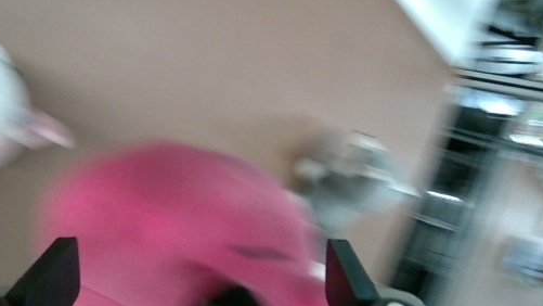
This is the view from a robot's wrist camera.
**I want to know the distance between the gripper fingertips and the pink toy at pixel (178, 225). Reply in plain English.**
Around 2.6 inches, I'd say.

